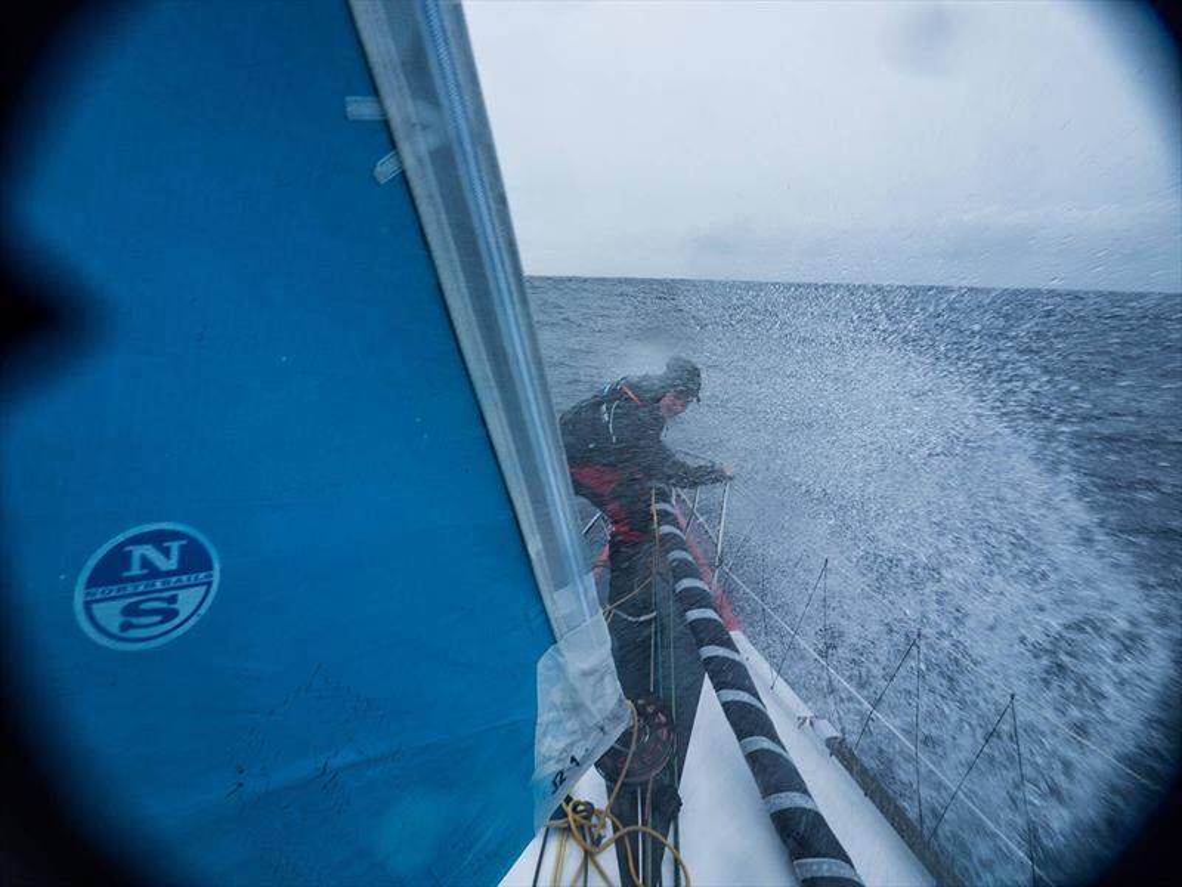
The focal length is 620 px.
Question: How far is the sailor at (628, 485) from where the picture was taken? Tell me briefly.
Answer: The camera depth at the sailor at (628, 485) is 274 centimeters.

